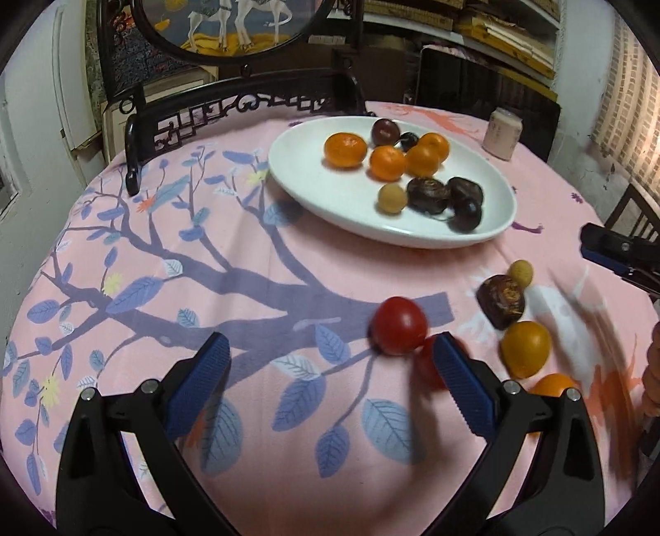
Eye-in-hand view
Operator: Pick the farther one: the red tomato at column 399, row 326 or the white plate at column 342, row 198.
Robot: The white plate
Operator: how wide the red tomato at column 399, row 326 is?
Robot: 1.2 inches
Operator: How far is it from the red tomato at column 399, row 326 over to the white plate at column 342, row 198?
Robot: 5.4 inches
